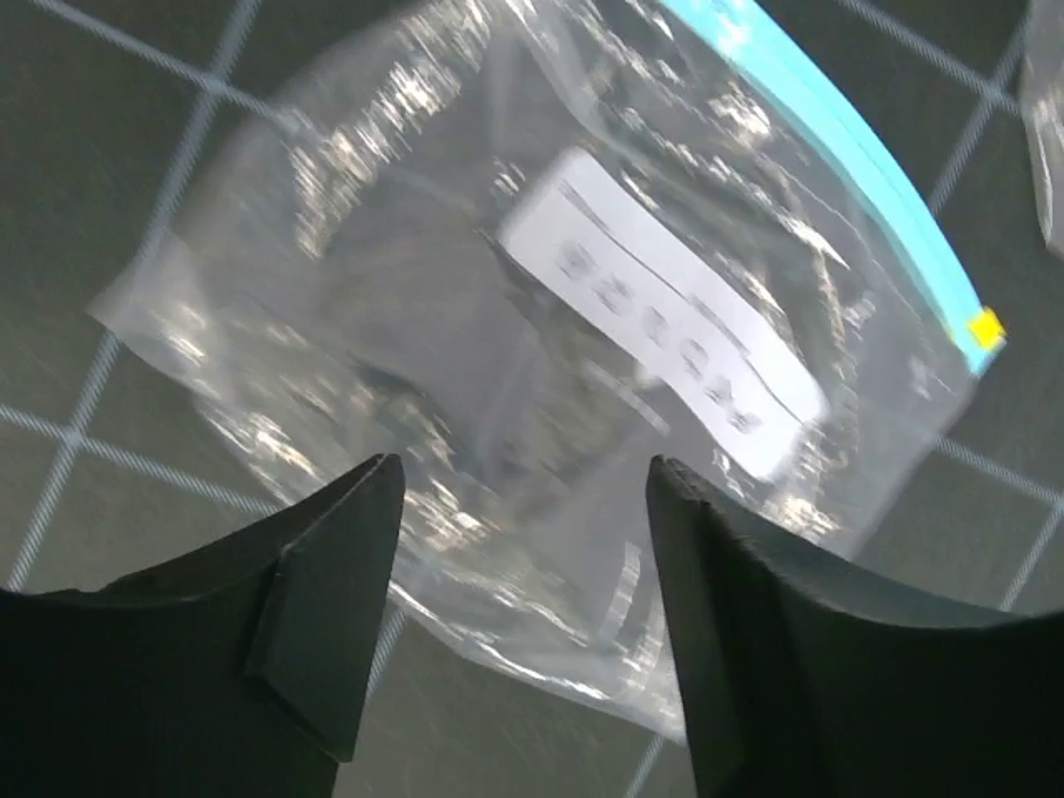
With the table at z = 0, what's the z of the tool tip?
2.2 inches
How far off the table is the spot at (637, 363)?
0.0 inches
